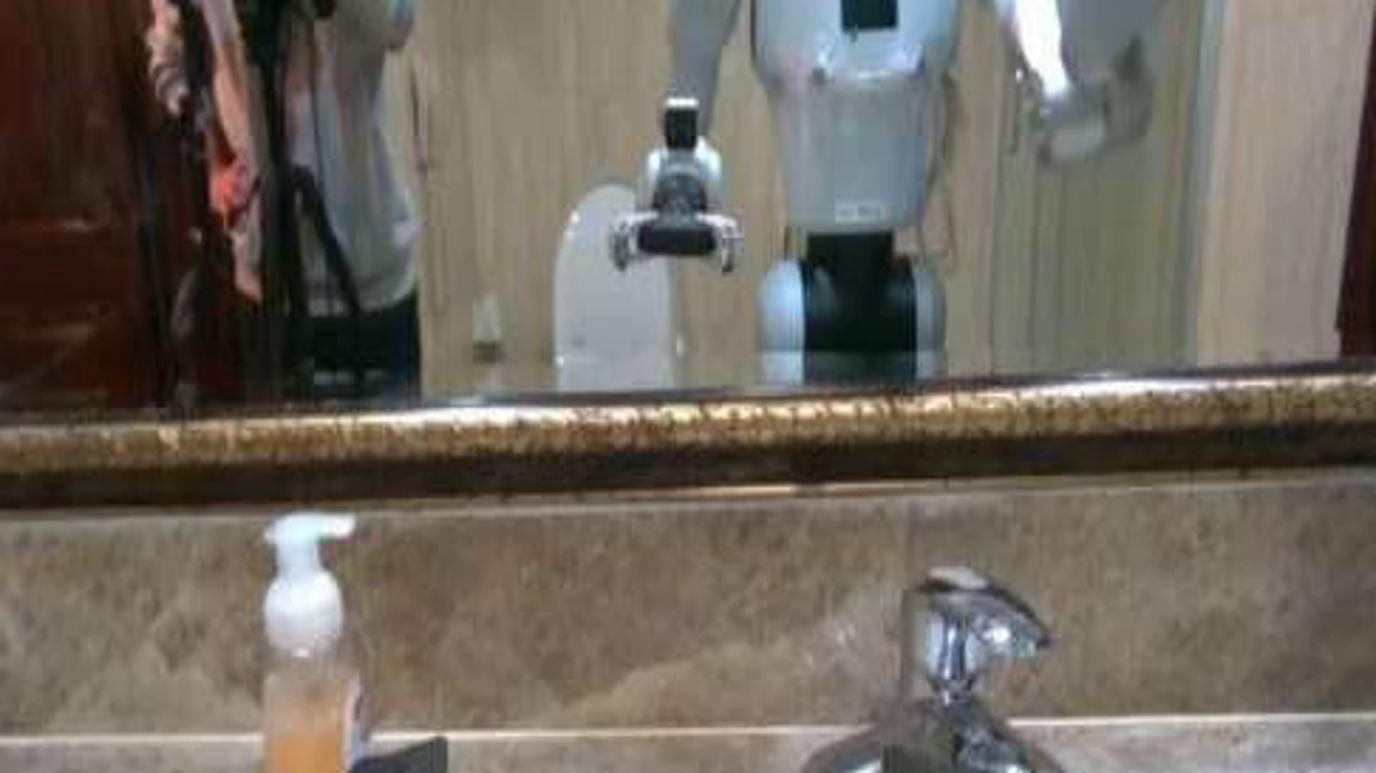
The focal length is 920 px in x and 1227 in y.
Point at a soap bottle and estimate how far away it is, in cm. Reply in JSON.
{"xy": [315, 723], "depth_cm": 43.4}
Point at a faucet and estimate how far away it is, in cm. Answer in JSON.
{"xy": [964, 624], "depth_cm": 40.6}
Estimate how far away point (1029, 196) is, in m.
2.217
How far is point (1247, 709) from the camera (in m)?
0.508
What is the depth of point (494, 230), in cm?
253.6
